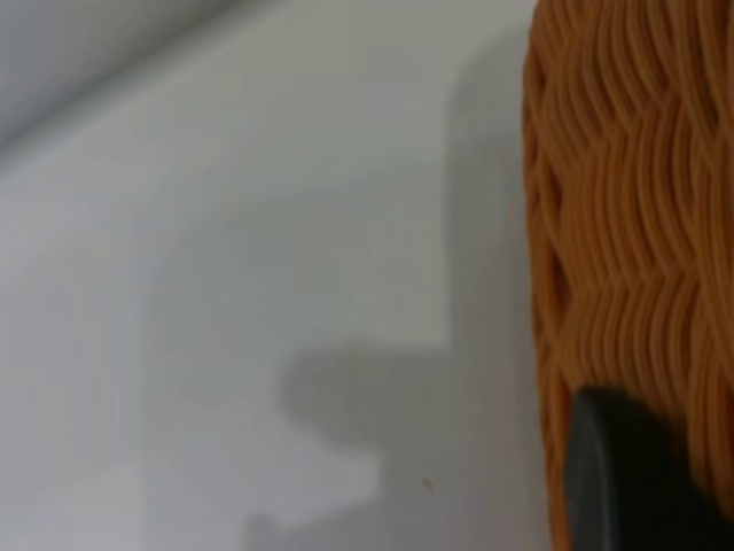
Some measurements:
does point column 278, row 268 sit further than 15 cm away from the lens yes
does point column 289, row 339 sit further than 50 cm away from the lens no
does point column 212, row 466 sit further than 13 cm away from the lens yes
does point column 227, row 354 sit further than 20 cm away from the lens yes
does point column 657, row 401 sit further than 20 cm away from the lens no
